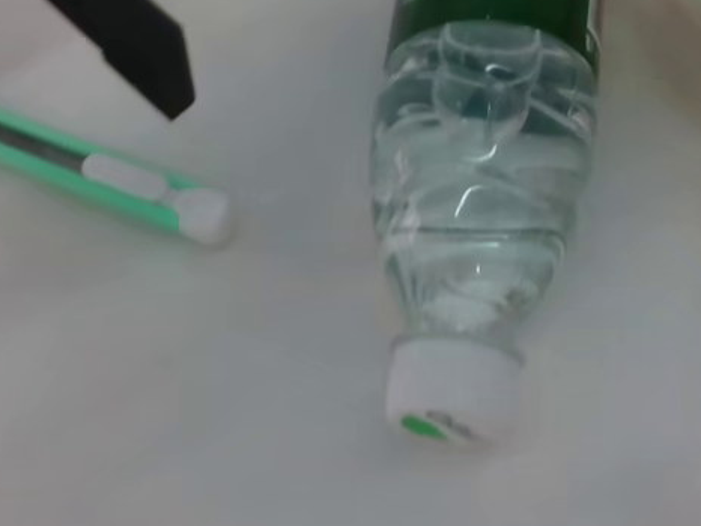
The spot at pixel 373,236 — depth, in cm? about 27.5 centimeters
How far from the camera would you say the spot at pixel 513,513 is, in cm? about 23.4 centimeters
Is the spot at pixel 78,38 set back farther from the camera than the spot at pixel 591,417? yes
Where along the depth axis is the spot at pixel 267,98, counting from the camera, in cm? about 30.0 centimeters
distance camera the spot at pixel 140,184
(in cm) about 27.9 centimeters
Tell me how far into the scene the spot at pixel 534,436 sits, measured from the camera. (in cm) about 24.3 centimeters
